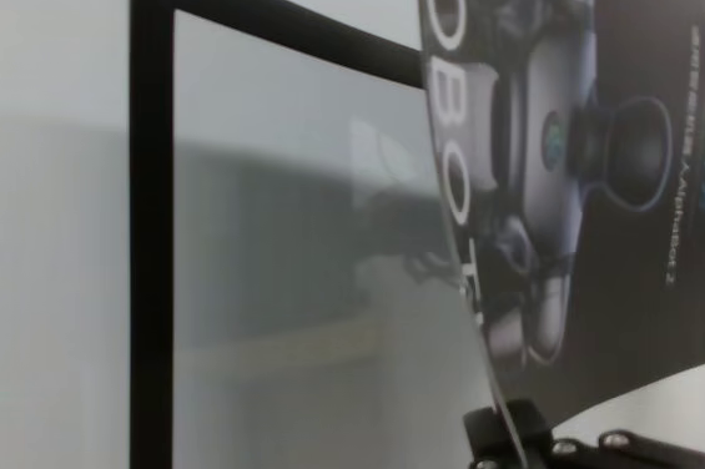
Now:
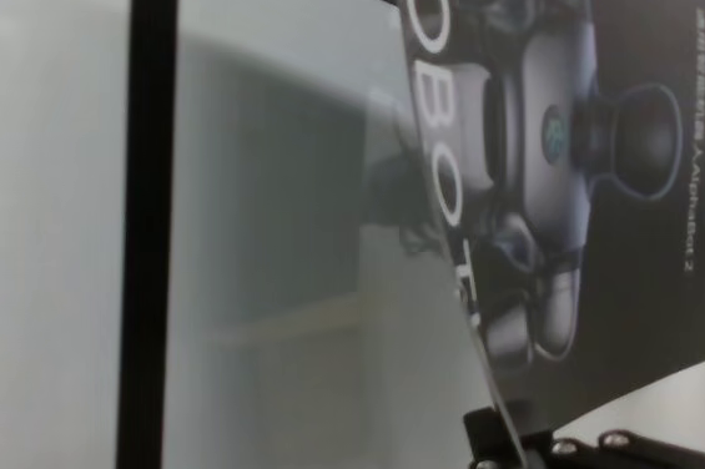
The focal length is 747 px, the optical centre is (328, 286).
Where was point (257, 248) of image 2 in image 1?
[255, 310]
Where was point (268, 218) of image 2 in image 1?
[265, 282]
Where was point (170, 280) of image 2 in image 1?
[174, 345]
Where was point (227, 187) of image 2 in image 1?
[226, 257]
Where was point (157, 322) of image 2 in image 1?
[163, 384]
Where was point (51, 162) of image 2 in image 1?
[65, 248]
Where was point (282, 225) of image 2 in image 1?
[278, 287]
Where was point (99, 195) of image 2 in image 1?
[108, 273]
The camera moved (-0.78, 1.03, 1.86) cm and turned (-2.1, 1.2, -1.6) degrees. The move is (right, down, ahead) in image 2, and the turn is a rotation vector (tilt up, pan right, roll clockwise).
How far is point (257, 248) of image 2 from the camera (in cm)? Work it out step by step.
Match in image 1: (255, 310)
Lens distortion: small
Without the rotation = (255, 310) rotated by (2.1, -1.2, 1.6) degrees = (239, 280)
Shift in y = 280 − 248 = 32 px
Pixels from centre = 280 − 286 = -6 px
Depth = (focal length × move down − pixels from centre × move ahead) ÷ shift = (747 × 1.03 − (-6) × 1.86) ÷ 32 = (769.41 − (-11.16)) ÷ 32 = 780.57 ÷ 32 = 24.4 cm
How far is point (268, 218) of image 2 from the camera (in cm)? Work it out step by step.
Match in image 1: (265, 282)
Lens distortion: small
Without the rotation = (265, 282) rotated by (2.1, -1.2, 1.6) degrees = (250, 253)
Shift in y = 253 − 218 = 35 px
Pixels from centre = 253 − 286 = -33 px
Depth = (focal length × move down − pixels from centre × move ahead) ÷ shift = (747 × 1.03 − (-33) × 1.86) ÷ 35 = (769.41 − (-61.38)) ÷ 35 = 830.79 ÷ 35 = 23.7 cm
